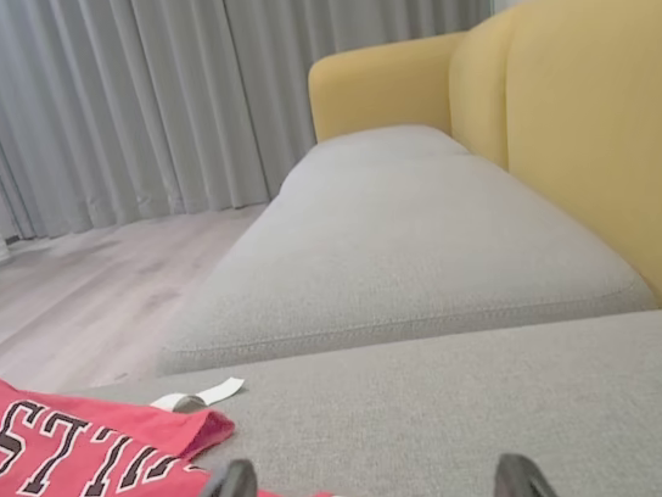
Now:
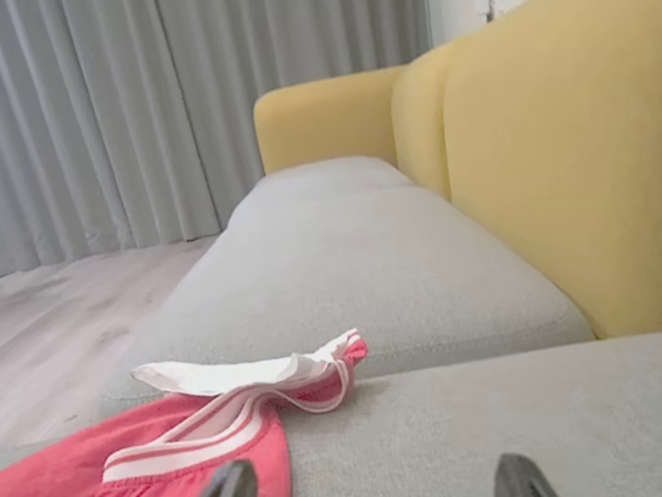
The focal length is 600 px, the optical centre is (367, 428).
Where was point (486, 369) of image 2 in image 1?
[553, 330]
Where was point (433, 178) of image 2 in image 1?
[491, 146]
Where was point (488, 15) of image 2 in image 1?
out of view
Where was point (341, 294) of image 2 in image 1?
[400, 256]
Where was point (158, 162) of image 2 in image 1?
[211, 127]
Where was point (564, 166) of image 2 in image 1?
[636, 131]
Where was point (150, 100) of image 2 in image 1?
[205, 64]
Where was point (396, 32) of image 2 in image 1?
out of view
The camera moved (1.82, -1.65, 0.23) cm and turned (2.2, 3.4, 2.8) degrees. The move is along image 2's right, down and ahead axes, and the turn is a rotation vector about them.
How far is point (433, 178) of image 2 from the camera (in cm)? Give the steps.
Same point in image 1: (491, 146)
Lens distortion: small
Without the rotation = (491, 146) rotated by (-2.2, -3.4, -2.8) degrees = (440, 172)
Shift in x = 440 - 433 = 7 px, too small to triangulate
Depth by eye ≈ 169.2 cm
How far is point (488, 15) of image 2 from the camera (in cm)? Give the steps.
Same point in image 1: out of view, so can't triangulate
Depth by eye ≈ 203.5 cm
